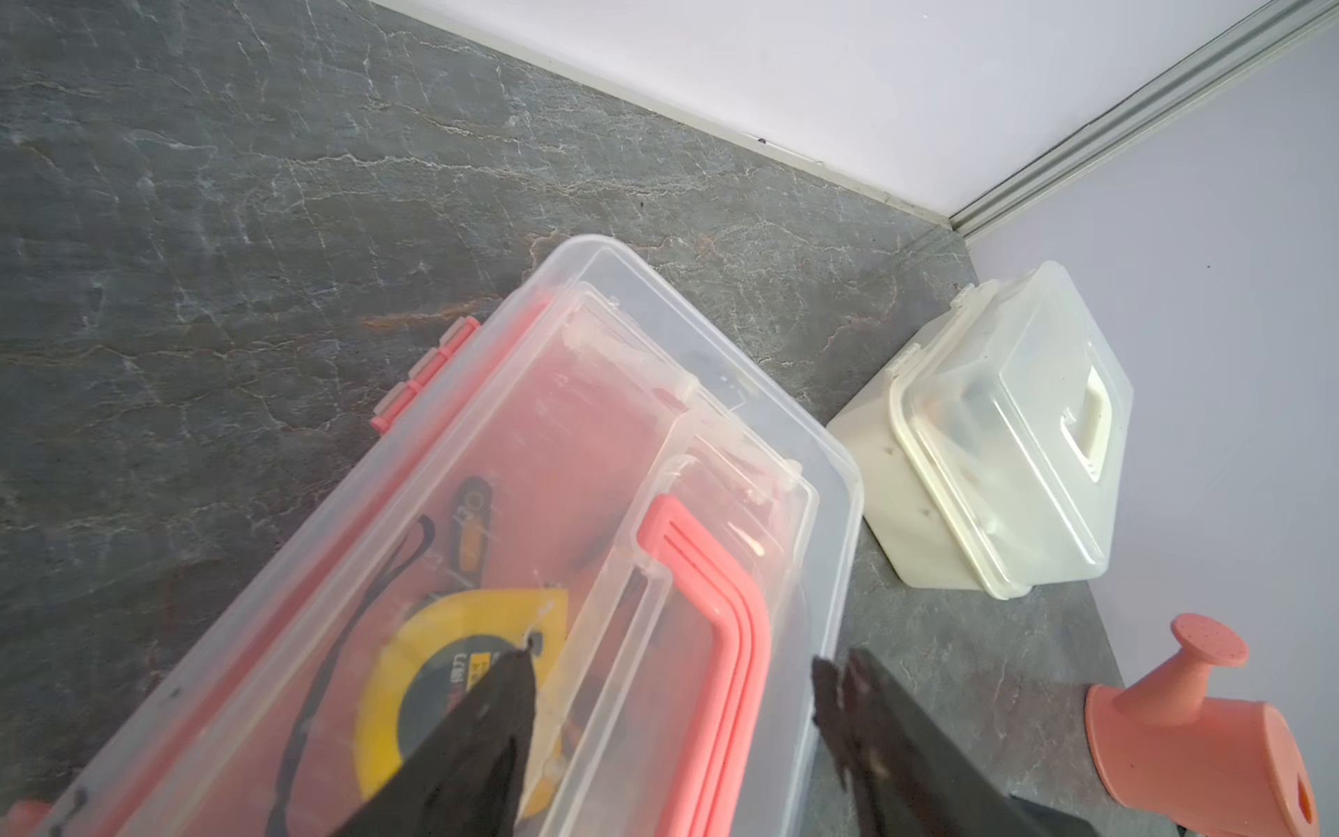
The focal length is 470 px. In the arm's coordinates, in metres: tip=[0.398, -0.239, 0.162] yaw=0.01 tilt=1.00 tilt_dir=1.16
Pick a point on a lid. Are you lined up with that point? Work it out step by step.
Lid: pixel (1011, 405)
Going straight down, the gripper lands at: (499, 652)
Offset right in the image ≈ 0.237 m
Offset up in the image ≈ 0.118 m
Image right, in the arm's axes = (cos(yaw), sin(yaw)) = (cos(0.01), sin(0.01)) = (1.000, 0.010)
Image up, in the arm's axes = (-sin(yaw), cos(yaw)) = (-0.010, 1.000)
Move = offset right × image right + offset up × image up = 0.237 × (1.000, 0.010) + 0.118 × (-0.010, 1.000) = (0.236, 0.120) m
New position = tip + move = (0.398, -0.239) + (0.236, 0.120) = (0.634, -0.119) m
Distance to move = √(0.236² + 0.120²) = 0.265 m
Lined up (within 0.02 m)? 0.265 ≥ 0.02, so no
